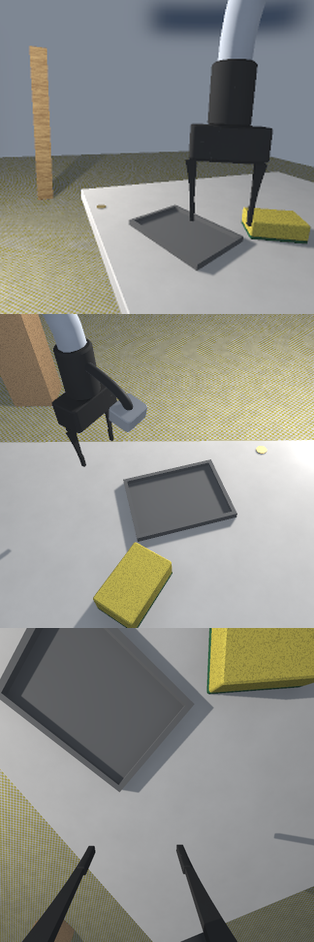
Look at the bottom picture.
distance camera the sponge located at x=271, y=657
around 6.2 in
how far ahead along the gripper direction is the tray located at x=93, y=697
around 3.7 in
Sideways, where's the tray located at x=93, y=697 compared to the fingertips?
2.2 in to the left
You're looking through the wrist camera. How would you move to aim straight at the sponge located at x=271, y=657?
5.1 in to the right, 6.7 in up
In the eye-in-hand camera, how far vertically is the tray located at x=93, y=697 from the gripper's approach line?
5.7 in up
